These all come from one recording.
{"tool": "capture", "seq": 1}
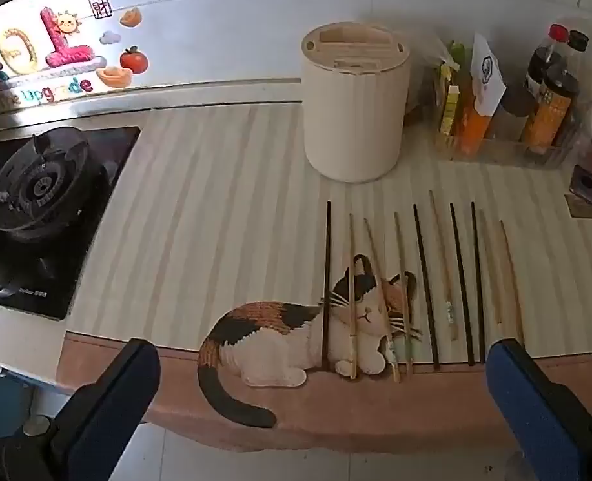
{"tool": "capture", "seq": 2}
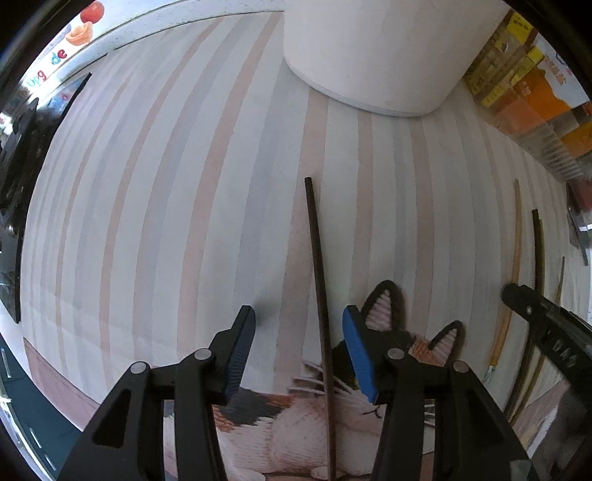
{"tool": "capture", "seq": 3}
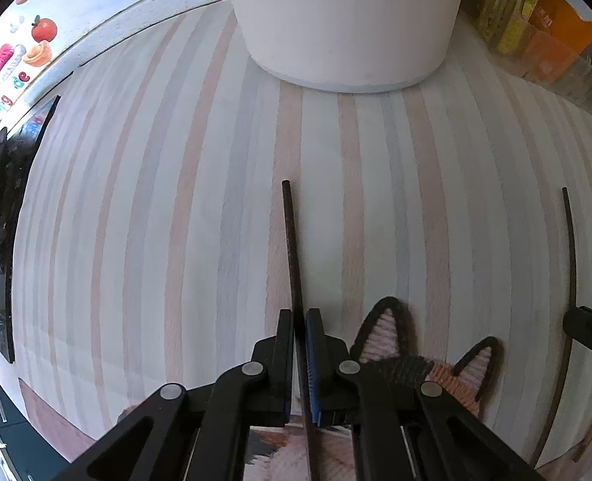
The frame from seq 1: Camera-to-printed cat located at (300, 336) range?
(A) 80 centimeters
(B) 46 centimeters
B
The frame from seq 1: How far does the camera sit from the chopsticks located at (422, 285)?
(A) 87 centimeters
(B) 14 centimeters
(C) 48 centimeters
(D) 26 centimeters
C
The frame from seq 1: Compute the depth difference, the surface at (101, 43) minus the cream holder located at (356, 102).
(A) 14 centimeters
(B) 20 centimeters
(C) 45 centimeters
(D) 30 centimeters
A
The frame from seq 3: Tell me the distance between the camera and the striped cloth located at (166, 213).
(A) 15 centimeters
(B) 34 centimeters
A
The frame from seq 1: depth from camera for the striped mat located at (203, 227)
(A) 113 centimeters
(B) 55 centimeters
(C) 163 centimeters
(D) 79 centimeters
B
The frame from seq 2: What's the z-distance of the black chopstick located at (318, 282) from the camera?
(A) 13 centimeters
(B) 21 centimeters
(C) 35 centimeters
A
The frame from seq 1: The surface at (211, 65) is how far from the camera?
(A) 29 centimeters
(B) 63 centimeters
B
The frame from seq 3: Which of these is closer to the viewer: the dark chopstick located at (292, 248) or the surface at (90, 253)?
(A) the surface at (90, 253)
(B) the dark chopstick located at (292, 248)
B
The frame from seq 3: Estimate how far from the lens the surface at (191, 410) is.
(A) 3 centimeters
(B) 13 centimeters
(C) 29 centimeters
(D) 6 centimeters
D
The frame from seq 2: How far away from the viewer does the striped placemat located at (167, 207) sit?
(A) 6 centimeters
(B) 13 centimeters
B
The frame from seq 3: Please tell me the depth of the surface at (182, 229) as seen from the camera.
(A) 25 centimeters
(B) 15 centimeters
B
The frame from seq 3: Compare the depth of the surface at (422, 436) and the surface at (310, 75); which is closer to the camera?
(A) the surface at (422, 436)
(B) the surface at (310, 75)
A
